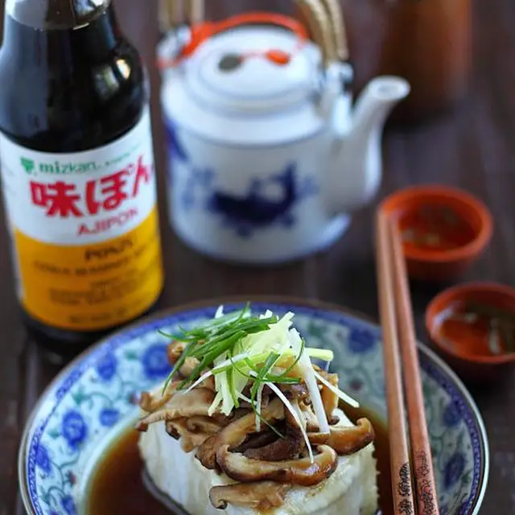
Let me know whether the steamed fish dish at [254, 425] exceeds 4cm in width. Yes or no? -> yes
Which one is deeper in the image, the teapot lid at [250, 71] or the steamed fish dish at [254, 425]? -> the teapot lid
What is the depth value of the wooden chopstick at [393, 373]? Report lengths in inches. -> 27in
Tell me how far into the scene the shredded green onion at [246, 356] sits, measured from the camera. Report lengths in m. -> 0.64m
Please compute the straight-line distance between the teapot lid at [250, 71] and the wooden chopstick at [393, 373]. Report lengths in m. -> 0.18m
